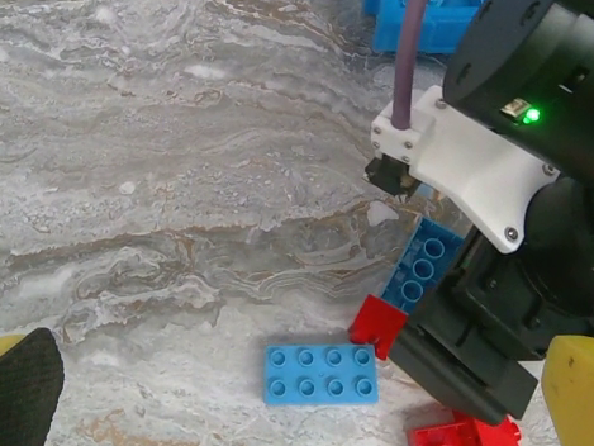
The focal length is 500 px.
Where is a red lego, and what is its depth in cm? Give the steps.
Location: (378, 324)
Edges: (368, 344), (388, 304)
Span in the image = √((388 − 368)² + (344 − 304)²) = 45 px
Actual span ≈ 2.6 cm
Depth = focal length × actual span ÷ span in the image = 500 × 2.6 ÷ 45 = 28.9 cm
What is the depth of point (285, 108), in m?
0.39
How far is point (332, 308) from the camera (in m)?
0.32
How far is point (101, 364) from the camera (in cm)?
30.0
